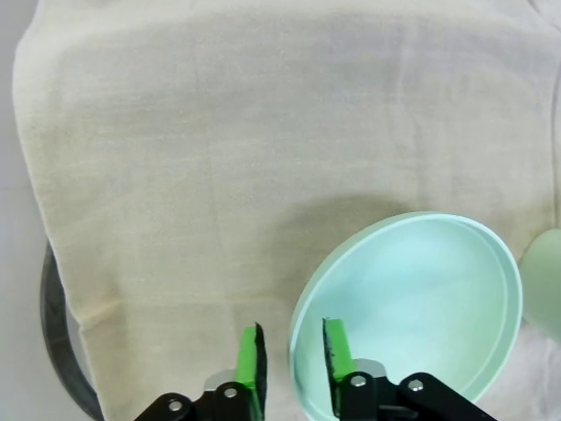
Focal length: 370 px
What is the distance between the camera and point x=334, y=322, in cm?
13.8 cm.
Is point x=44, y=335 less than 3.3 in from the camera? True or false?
False.
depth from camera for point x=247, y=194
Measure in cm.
19.0 cm.
